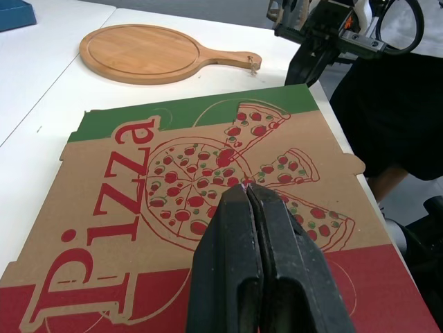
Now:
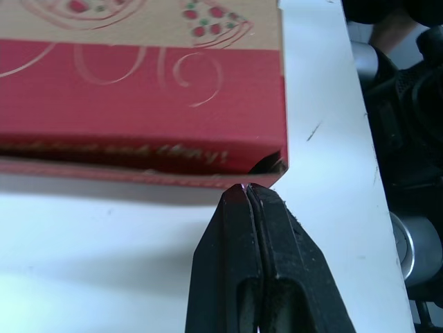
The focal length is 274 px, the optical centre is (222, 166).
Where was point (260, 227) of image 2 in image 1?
on the gripper
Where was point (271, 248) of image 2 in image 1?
on the gripper
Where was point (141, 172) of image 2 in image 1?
out of view
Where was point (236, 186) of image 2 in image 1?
on the gripper
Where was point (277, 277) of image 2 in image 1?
on the gripper
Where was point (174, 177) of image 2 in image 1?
out of view
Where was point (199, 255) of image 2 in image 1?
on the gripper
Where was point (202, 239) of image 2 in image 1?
on the gripper
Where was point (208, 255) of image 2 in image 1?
on the gripper
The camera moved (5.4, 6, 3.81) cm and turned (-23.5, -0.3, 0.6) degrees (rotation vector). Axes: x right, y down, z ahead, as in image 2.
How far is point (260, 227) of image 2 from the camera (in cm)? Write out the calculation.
In image 1: it moves with the camera, so can't triangulate
Estimated depth ≈ 6.7 cm
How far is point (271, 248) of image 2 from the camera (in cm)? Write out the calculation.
In image 1: it moves with the camera, so can't triangulate
Estimated depth ≈ 6.3 cm
